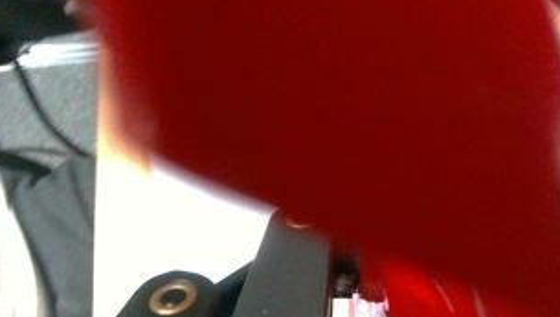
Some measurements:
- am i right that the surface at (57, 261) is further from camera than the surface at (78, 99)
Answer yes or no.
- no
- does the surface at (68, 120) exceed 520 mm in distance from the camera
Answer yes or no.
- yes
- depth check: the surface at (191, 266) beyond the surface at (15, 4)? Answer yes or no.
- no
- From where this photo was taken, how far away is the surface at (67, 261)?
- 332 mm
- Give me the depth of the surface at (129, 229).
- 327 mm
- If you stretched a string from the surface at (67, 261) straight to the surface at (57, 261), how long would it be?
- 7 mm
